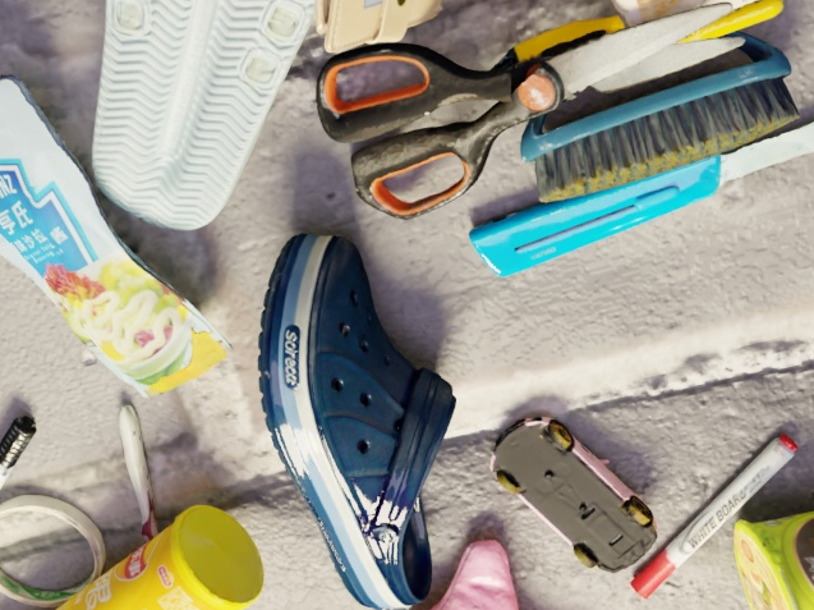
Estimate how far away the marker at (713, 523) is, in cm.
76.9
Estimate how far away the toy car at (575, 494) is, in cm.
75.1
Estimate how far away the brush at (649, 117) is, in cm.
61.7
